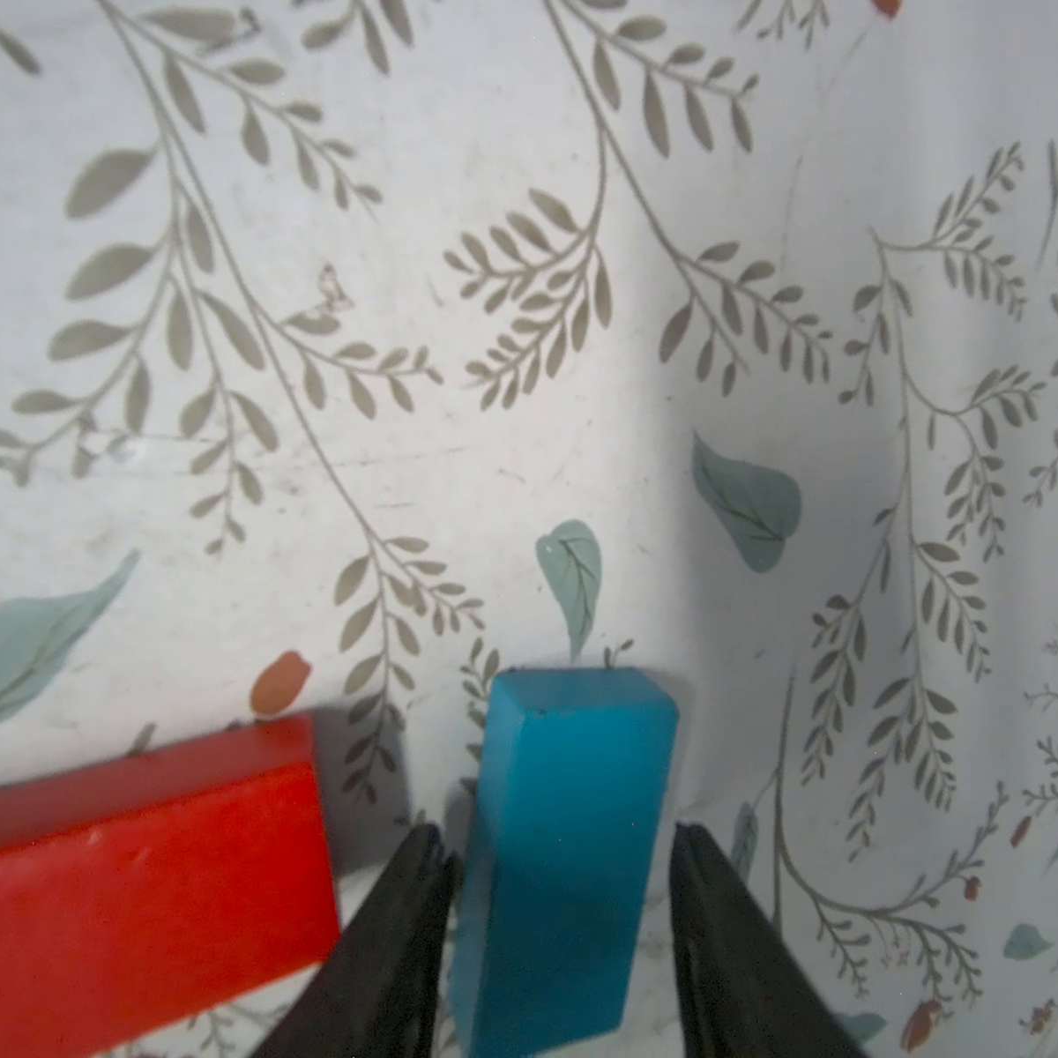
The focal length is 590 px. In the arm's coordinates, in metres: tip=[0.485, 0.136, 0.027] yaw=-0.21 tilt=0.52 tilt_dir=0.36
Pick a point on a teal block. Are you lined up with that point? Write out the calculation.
Teal block: pixel (571, 808)
Spot straight below the gripper: (565, 853)
Error right in the image ≈ 0.001 m
Error up in the image ≈ 0.007 m
Image right, in the arm's axes = (cos(yaw), sin(yaw)) = (cos(-0.21), sin(-0.21)) = (0.978, -0.208)
Image up, in the arm's axes = (-sin(yaw), cos(yaw)) = (0.208, 0.978)
Move = error right * image right + error up * image up = 0.001 * (0.978, -0.208) + 0.007 * (0.208, 0.978) = (0.002, 0.007) m
Goal = tip + move = (0.485, 0.136) + (0.002, 0.007) = (0.487, 0.143) m
Distance to move = sqrt(0.002^2 + 0.007^2) = 0.007 m
Lined up (within 0.02 m)? 0.007 < 0.02, so yes
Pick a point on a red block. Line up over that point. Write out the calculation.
Red block: pixel (38, 905)
Spot straight below the gripper: (565, 853)
Error right in the image ≈ -0.066 m
Error up in the image ≈ 0.013 m, ignoring height (the point only appears below the landing spot because of the viewpoint)
Image right, in the arm's axes = (cos(yaw), sin(yaw)) = (cos(-0.21), sin(-0.21)) = (0.978, -0.208)
Image up, in the arm's axes = (-sin(yaw), cos(yaw)) = (0.208, 0.978)
Move = error right * image right + error up * image up = -0.066 * (0.978, -0.208) + 0.013 * (0.208, 0.978) = (-0.062, 0.026) m
Goal = tip + move = (0.485, 0.136) + (-0.062, 0.026) = (0.423, 0.162) m
Distance to move = sqrt((-0.062)^2 + 0.026^2) = 0.067 m
Already lined up (within 0.02 m)? 0.067 >= 0.02, so no
